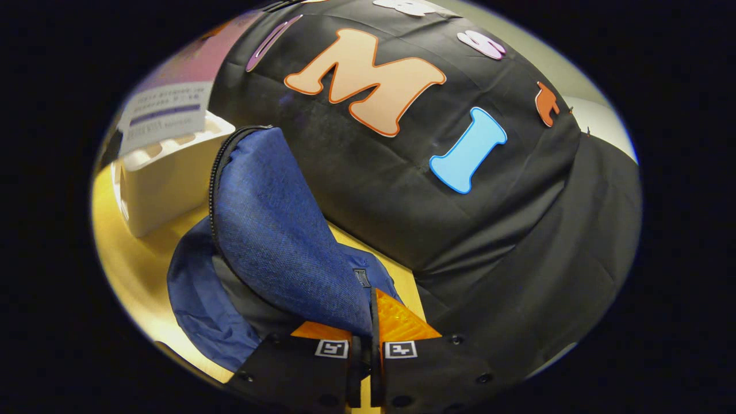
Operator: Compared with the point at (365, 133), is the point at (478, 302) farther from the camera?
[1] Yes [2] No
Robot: [1] Yes
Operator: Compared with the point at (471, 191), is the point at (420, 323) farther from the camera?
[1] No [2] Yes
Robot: [1] No
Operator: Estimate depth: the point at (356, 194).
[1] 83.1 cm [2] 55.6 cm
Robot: [2] 55.6 cm
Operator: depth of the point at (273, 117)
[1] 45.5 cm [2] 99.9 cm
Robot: [1] 45.5 cm
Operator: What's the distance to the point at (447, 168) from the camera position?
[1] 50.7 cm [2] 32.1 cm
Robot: [1] 50.7 cm
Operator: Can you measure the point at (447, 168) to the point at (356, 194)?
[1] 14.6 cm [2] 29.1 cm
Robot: [2] 29.1 cm
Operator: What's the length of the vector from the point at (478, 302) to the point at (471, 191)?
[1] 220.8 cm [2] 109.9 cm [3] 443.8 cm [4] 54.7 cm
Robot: [4] 54.7 cm
